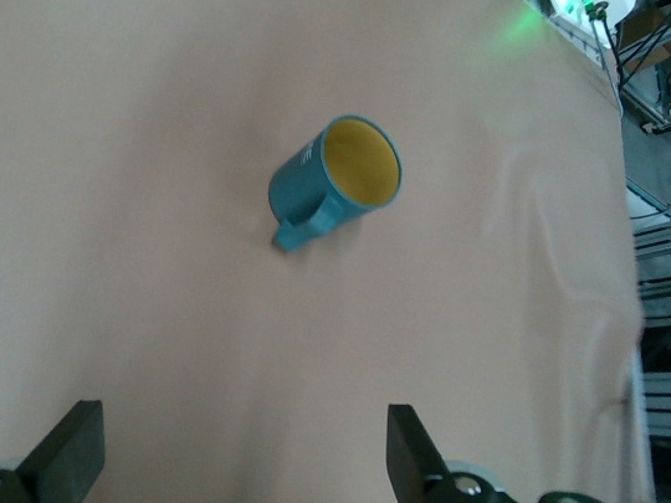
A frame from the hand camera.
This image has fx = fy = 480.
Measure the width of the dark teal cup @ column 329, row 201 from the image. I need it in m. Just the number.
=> 0.069
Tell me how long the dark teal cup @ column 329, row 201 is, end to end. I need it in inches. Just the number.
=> 4.6
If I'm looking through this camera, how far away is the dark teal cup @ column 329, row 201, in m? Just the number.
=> 0.369
